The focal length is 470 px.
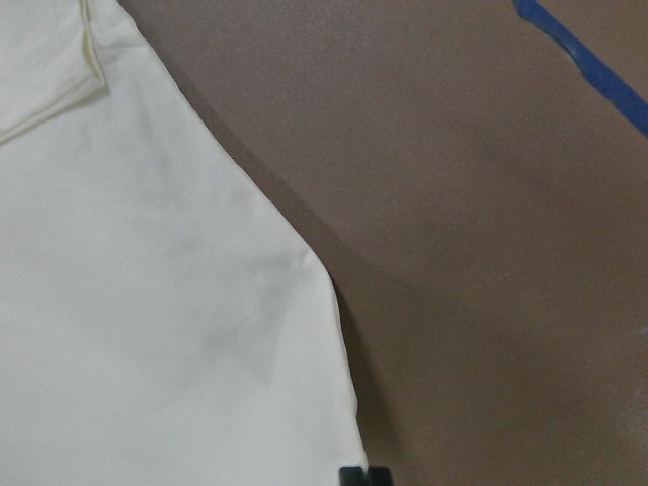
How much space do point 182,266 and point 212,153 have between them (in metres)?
0.062

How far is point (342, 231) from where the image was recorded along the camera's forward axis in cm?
23.2

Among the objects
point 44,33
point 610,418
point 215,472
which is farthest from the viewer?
point 44,33

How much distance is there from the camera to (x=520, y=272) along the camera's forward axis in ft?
0.695

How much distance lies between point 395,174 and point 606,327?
0.378 ft

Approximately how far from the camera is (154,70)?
259mm

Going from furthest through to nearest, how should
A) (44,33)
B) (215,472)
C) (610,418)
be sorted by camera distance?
(44,33)
(215,472)
(610,418)

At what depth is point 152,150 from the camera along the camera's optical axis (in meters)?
0.257

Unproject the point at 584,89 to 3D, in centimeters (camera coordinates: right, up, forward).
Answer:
(11.6, 6.8, 21.0)

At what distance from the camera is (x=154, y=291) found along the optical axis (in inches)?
9.92

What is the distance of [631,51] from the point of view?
206 mm

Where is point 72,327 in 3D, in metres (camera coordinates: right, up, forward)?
(-0.142, -0.048, 0.262)

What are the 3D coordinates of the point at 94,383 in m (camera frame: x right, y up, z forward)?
(-0.127, -0.078, 0.258)

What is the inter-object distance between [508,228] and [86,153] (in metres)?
0.230

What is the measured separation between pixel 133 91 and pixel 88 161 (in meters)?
0.047

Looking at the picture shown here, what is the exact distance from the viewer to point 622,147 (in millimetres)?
205

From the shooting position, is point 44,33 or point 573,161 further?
point 44,33

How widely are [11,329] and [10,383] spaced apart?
0.102ft

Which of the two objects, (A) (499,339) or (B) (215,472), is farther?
(B) (215,472)

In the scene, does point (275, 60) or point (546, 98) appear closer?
point (546, 98)

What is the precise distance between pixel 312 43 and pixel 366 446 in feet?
0.664

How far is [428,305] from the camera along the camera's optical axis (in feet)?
0.724

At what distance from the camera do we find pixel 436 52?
0.226m
